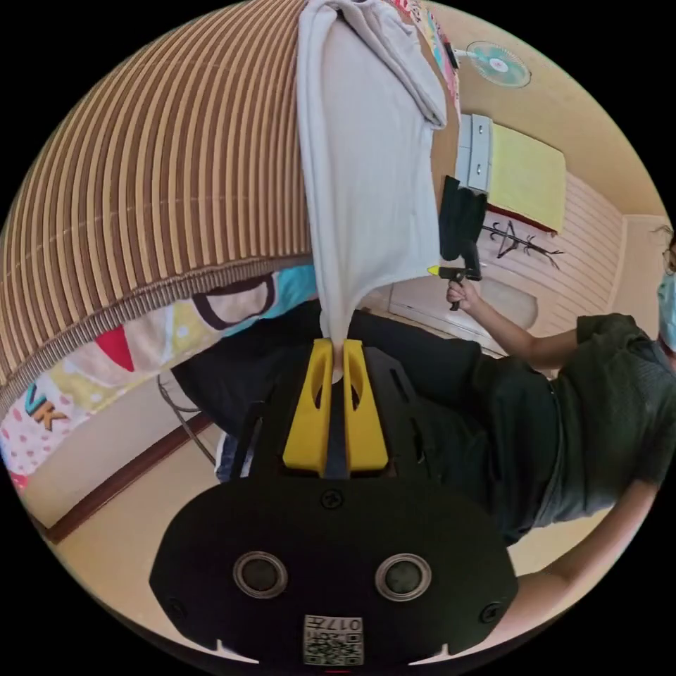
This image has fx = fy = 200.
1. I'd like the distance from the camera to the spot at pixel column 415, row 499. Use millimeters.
Looks like 44 mm.
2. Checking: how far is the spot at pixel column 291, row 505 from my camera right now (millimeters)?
About 43 mm from the camera.
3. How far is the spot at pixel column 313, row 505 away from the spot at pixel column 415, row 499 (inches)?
About 1.1 in, straight-line.
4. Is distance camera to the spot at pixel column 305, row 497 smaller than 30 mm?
no
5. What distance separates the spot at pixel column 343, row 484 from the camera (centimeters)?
Maybe 4.9 cm.
